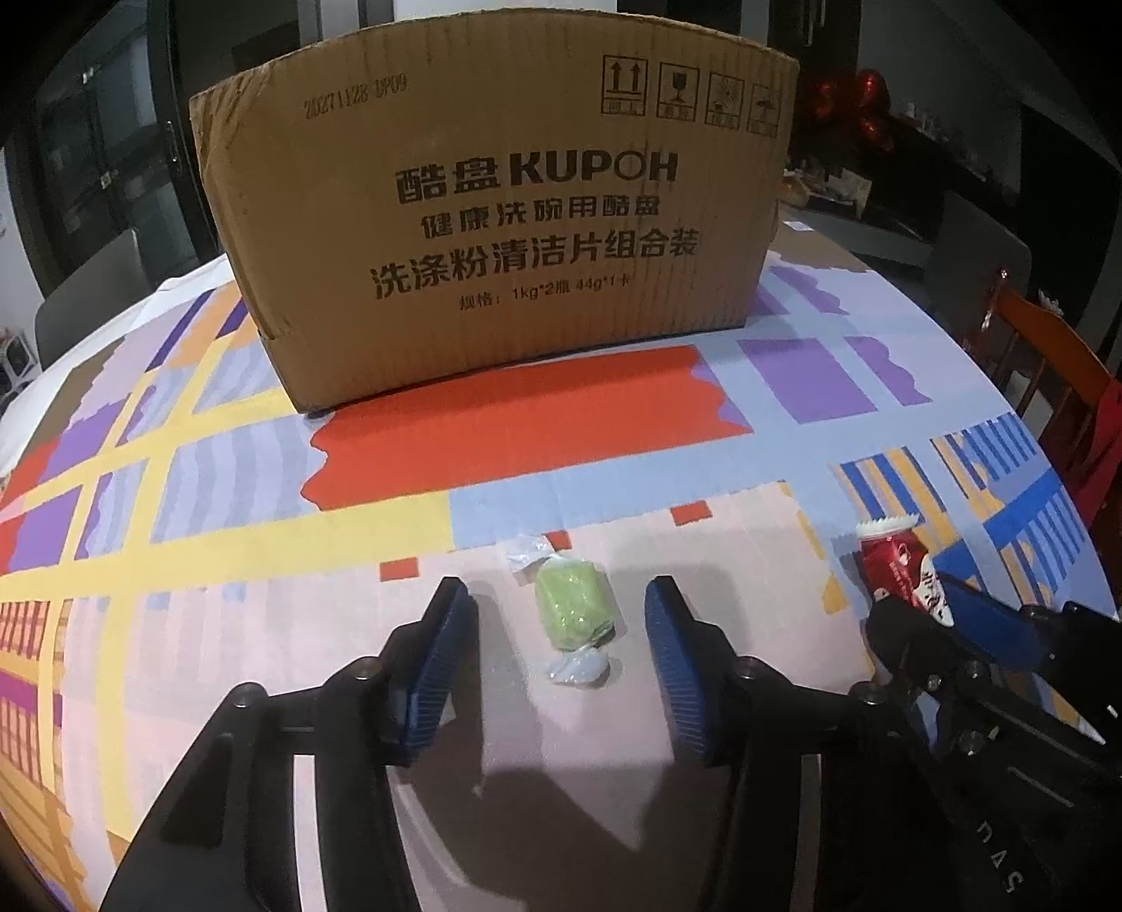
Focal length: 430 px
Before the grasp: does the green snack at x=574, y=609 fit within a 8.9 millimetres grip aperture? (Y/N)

N.

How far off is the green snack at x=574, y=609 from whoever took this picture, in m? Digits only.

0.115

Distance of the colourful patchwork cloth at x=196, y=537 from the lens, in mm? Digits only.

138

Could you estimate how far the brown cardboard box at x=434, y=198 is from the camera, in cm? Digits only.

12.0

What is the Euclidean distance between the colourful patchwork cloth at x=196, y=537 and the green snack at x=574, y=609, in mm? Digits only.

163

